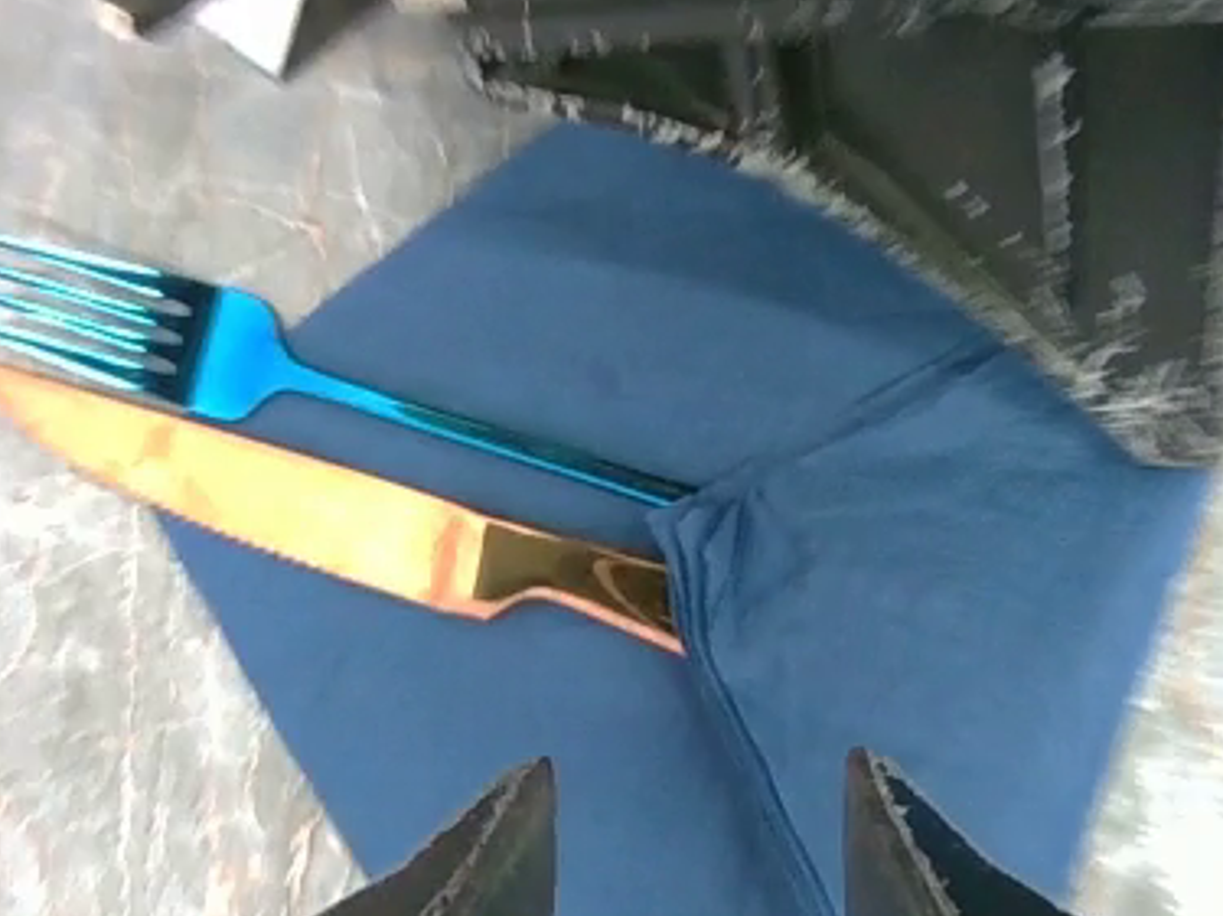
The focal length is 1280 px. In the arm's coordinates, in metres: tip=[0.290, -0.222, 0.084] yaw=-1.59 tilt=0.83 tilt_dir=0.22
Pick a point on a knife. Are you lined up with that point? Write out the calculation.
Knife: at (370, 529)
Spot straight below the gripper: (810, 704)
Error right in the picture ≈ -0.080 m
Error up in the picture ≈ 0.030 m
Picture right, in the arm's axes = (cos(yaw), sin(yaw)) = (cos(-1.59), sin(-1.59)) = (-0.019, -1.000)
Picture up, in the arm's axes = (-sin(yaw), cos(yaw)) = (1.000, -0.019)
Move = error right × picture right + error up × picture up = -0.080 × (-0.019, -1.000) + 0.030 × (1.000, -0.019) = (0.032, 0.079) m
Goal = tip + move = (0.290, -0.222) + (0.032, 0.079) = (0.322, -0.143) m
Length of the move = √(0.032² + 0.079²) = 0.085 m
Lined up (within 0.02 m)? 0.085 ≥ 0.02, so no
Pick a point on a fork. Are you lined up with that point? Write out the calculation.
Fork: at (122, 324)
Spot straight below the gripper: (810, 704)
Error right in the picture ≈ -0.131 m
Error up in the picture ≈ 0.069 m
Picture right, in the arm's axes = (cos(yaw), sin(yaw)) = (cos(-1.59), sin(-1.59)) = (-0.019, -1.000)
Picture up, in the arm's axes = (-sin(yaw), cos(yaw)) = (1.000, -0.019)
Move = error right × picture right + error up × picture up = -0.131 × (-0.019, -1.000) + 0.069 × (1.000, -0.019) = (0.071, 0.130) m
Goal = tip + move = (0.290, -0.222) + (0.071, 0.130) = (0.361, -0.092) m
Length of the move = √(0.071² + 0.130²) = 0.148 m
Lined up (within 0.02 m)? 0.148 ≥ 0.02, so no
